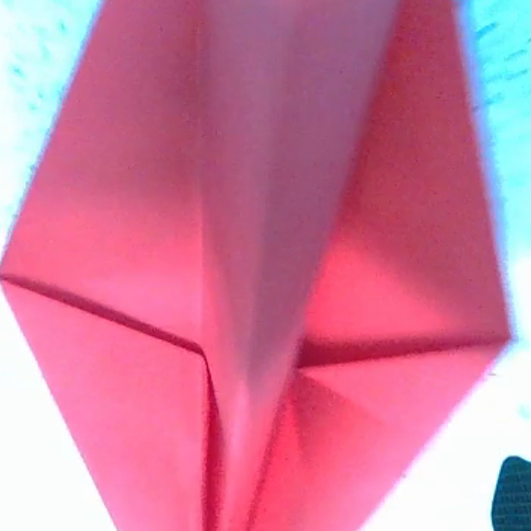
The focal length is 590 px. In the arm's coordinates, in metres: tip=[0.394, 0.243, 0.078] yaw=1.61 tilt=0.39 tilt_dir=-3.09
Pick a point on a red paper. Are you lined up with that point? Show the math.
Red paper: at (349, 323)
Where the gripper would land: (217, 403)
Gap right in the picture ≈ 0.029 m
Gap up in the picture ≈ 0.021 m
Picture right, in the arm's axes = (cos(yaw), sin(yaw)) = (cos(1.61), sin(1.61)) = (-0.039, 0.999)
Picture up, in the arm's axes = (-sin(yaw), cos(yaw)) = (-0.999, -0.039)
Move = gap right × picture right + gap up × picture up = 0.029 × (-0.039, 0.999) + 0.021 × (-0.999, -0.039) = (-0.022, 0.028) m
Target = tip + move = (0.394, 0.243) + (-0.022, 0.028) = (0.372, 0.271) m
Length of the move = √((-0.022)² + 0.028²) = 0.036 m
Lined up (within 0.02 m)? 0.036 ≥ 0.02, so no
